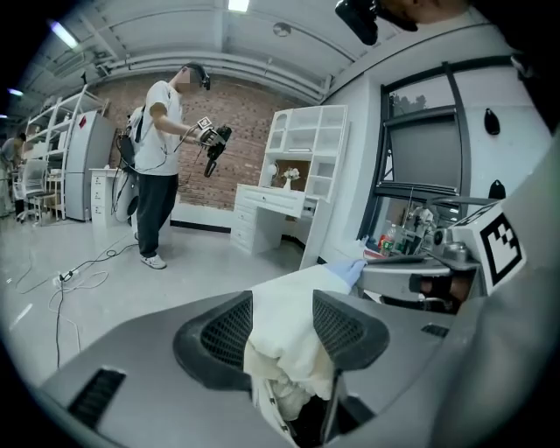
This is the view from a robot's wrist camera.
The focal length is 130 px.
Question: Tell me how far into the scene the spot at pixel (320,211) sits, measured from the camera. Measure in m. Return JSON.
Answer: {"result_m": 1.11}

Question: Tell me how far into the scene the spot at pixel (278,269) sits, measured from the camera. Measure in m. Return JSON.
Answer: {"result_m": 1.29}

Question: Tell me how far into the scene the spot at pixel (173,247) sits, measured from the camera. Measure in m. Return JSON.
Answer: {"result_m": 1.13}

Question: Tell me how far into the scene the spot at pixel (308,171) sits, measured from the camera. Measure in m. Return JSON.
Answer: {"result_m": 1.61}

